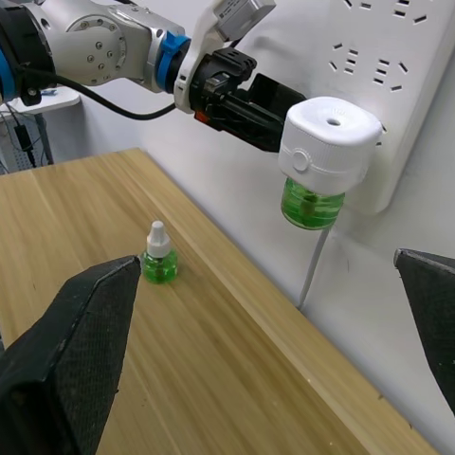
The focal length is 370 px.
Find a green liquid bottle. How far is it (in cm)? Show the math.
Position in the image: (311, 210)
Edge pixels: (283, 199), (337, 215)
Size in the image = √((337 − 283)² + (215 − 199)²) = 56 px
Real size ≈ 4.4 cm
Depth = focal length × real size ÷ size in the image = 370 × 4.4 ÷ 56 = 29.1 cm
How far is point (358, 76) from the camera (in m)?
0.254
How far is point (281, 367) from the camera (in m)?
0.374
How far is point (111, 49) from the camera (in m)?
0.293
